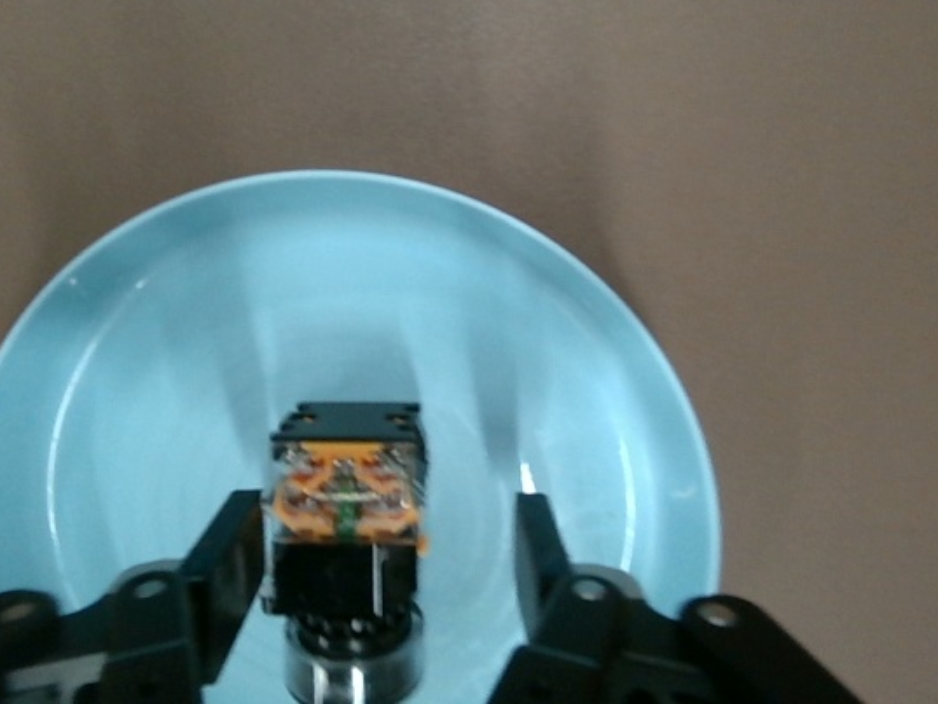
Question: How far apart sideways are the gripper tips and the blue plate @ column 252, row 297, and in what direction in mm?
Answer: left: 35 mm

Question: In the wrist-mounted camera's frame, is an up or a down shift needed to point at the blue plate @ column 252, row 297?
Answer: up

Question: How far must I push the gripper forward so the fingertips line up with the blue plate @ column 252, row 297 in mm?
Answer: about 12 mm

